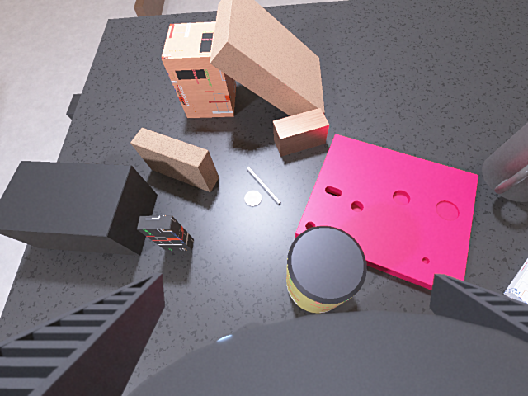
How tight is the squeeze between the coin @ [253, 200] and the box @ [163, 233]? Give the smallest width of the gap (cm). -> 9
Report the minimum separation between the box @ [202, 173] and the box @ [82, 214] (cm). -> 3
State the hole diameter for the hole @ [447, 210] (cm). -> 3
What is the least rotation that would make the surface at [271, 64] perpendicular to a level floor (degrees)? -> 46
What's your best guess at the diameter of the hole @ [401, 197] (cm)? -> 2
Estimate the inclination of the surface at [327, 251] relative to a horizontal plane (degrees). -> 0
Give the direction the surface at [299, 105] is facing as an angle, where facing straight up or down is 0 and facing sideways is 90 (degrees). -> 90
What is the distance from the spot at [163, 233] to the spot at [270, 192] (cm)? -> 16
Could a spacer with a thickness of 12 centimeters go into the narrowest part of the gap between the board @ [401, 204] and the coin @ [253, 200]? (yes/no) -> No.
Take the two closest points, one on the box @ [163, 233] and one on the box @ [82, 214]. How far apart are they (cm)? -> 3
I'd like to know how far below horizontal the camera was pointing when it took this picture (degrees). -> 64
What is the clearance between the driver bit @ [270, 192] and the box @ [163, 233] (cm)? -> 12
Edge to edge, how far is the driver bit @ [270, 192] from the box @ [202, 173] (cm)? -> 4
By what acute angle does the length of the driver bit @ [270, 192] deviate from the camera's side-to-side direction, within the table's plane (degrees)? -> 52
